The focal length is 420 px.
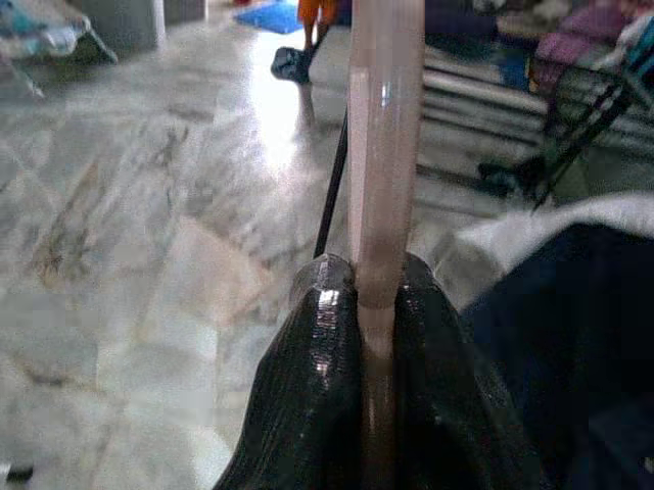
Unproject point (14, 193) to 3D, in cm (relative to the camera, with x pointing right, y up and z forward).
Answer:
(-82.9, 13.0, 107.7)

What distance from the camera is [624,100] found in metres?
0.889

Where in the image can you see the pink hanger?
[382, 154]

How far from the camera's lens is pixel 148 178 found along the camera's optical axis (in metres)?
1.203

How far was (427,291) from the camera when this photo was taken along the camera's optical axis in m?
0.070

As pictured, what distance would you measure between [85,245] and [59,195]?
20.6 centimetres

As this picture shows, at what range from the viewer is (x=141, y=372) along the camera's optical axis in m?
0.821

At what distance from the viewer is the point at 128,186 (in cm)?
116.6

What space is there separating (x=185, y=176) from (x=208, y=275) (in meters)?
0.391

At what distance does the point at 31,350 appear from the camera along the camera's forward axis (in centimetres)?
82.3

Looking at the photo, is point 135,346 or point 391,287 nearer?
point 391,287

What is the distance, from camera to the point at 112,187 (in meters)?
1.153

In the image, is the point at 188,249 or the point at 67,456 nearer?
the point at 67,456

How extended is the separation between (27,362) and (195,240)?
0.437m

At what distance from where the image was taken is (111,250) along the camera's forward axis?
39.59 inches

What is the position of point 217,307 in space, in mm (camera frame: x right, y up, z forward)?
(-256, -150, 943)

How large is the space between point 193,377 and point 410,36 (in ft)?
2.861

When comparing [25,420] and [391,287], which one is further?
[25,420]
